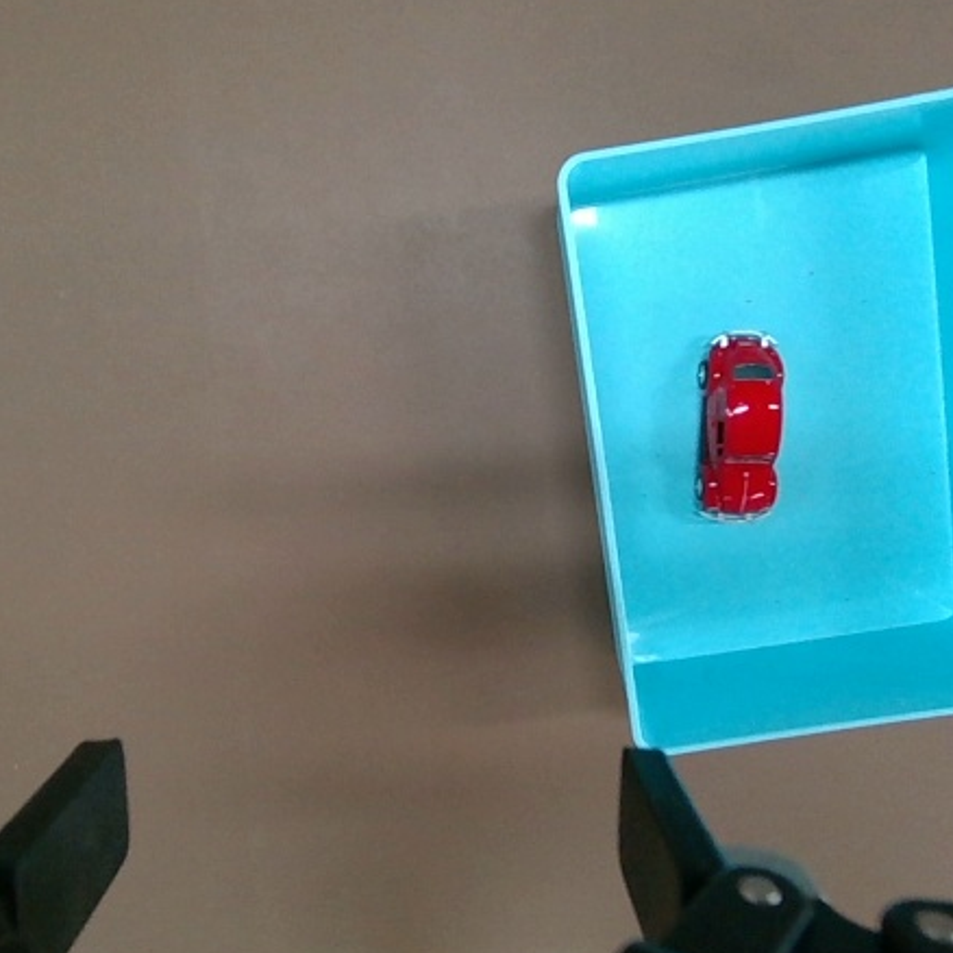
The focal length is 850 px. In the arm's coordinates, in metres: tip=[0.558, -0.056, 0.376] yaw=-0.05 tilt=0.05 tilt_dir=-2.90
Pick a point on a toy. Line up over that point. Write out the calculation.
Toy: pixel (743, 431)
Going straight down, the gripper lands at: (441, 478)
Offset right in the image ≈ 0.178 m
Offset up in the image ≈ 0.033 m
Image right, in the arm's axes = (cos(yaw), sin(yaw)) = (cos(-0.05), sin(-0.05)) = (0.999, -0.050)
Image up, in the arm's axes = (-sin(yaw), cos(yaw)) = (0.050, 0.999)
Move = offset right × image right + offset up × image up = 0.178 × (0.999, -0.050) + 0.033 × (0.050, 0.999) = (0.179, 0.024) m
New position = tip + move = (0.558, -0.056) + (0.179, 0.024) = (0.737, -0.032) m
Length of the move = √(0.179² + 0.024²) = 0.181 m
Lined up already (within 0.02 m)? 0.181 ≥ 0.02, so no
